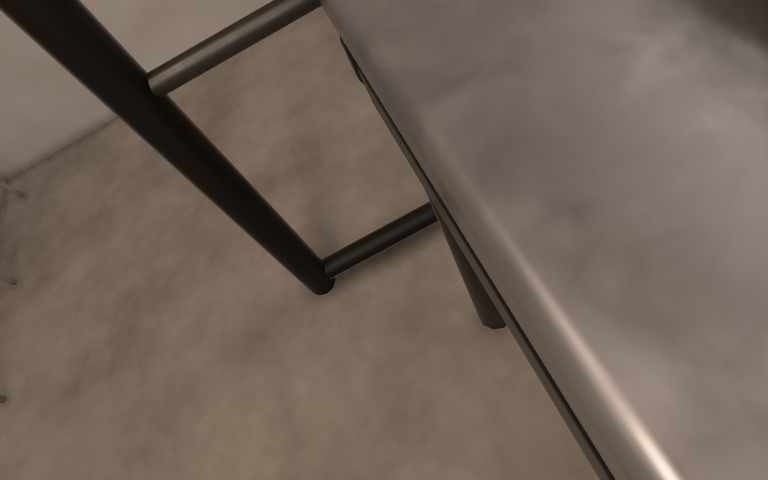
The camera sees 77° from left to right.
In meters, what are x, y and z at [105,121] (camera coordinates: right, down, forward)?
(-1.049, -0.446, 1.815)

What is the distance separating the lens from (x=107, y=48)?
1.904 feet

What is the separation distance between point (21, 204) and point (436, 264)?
157.1 centimetres

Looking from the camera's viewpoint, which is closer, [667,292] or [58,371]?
[667,292]

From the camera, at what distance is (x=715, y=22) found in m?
0.24

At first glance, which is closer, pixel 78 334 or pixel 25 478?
pixel 25 478

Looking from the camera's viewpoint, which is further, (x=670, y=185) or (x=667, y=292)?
(x=670, y=185)

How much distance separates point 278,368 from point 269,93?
0.94 m

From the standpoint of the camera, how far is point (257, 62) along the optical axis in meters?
1.70

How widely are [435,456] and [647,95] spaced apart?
81.4 cm

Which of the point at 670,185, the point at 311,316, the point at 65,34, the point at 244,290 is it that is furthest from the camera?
the point at 244,290

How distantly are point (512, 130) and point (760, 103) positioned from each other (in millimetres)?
108

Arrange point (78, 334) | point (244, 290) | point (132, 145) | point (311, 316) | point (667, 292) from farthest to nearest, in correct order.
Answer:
point (132, 145) → point (78, 334) → point (244, 290) → point (311, 316) → point (667, 292)

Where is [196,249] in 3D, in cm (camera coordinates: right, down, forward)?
(-52.6, 2.7, 135.1)

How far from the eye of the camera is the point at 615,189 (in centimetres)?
21.8

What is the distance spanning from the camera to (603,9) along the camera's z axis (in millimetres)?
274

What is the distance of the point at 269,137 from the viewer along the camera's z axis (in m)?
1.49

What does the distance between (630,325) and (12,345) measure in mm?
1704

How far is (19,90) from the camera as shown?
162.5 centimetres

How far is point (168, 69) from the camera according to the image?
636 mm

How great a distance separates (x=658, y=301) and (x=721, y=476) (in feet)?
0.20

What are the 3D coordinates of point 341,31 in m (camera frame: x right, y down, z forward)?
(-0.033, -0.163, 0.376)

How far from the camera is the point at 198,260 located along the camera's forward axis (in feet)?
4.36
